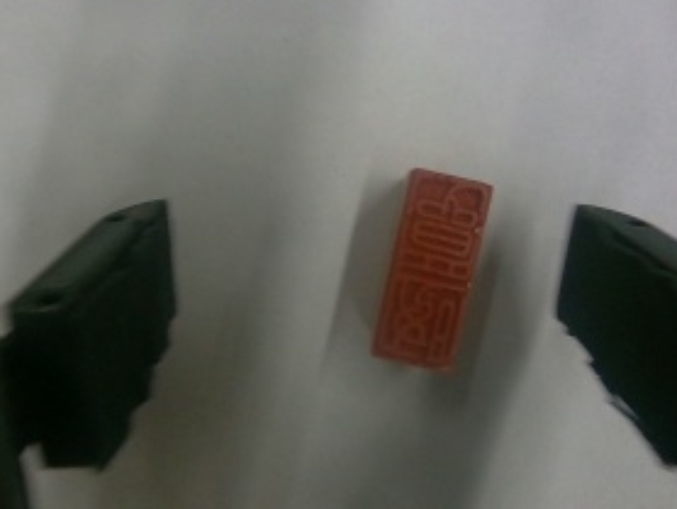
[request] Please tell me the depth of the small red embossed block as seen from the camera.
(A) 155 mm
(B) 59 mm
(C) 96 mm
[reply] (C)
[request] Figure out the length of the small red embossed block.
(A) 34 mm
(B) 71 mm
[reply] (A)
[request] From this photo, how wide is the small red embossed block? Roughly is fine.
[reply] 14 mm
